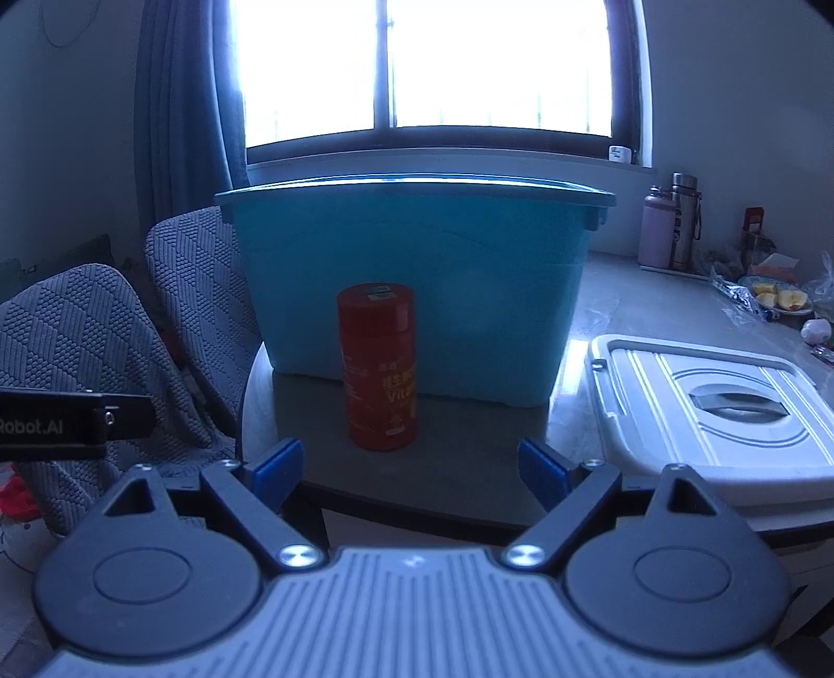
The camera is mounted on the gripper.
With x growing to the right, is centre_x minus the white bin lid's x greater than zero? no
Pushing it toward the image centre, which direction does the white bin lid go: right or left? left
